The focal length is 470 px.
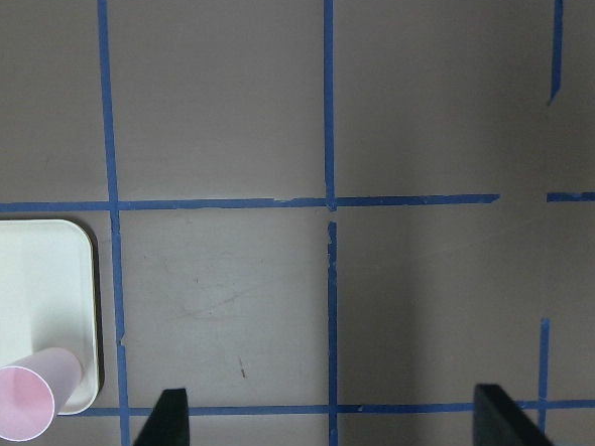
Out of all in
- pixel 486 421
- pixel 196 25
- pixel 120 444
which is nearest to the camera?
pixel 486 421

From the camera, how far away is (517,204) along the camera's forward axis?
51.8 centimetres

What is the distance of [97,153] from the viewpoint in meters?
0.509

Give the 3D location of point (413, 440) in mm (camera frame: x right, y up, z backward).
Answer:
(135, -254, -542)

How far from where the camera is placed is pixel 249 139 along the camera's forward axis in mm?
509

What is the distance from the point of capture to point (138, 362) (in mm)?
532

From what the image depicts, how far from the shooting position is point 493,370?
21.08 inches

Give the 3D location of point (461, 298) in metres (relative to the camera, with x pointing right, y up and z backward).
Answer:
(0.184, -0.085, -0.527)

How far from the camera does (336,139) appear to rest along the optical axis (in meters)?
0.510

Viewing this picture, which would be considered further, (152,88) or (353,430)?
(353,430)

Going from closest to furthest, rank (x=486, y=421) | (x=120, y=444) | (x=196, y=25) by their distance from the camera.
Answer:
1. (x=486, y=421)
2. (x=196, y=25)
3. (x=120, y=444)

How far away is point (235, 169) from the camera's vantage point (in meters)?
0.512

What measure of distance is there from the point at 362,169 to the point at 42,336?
40.6 cm

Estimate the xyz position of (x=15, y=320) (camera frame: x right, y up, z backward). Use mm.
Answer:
(-319, -111, -524)

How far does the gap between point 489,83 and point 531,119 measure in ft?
0.200

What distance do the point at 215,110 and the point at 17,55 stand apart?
219 millimetres

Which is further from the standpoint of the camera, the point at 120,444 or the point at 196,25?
the point at 120,444

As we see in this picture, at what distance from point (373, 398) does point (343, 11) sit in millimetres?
429

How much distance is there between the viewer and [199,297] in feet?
1.722

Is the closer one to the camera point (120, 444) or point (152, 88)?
point (152, 88)

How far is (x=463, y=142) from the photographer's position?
511mm

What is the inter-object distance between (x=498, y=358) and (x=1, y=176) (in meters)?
0.593

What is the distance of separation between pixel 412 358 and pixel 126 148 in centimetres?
39.7
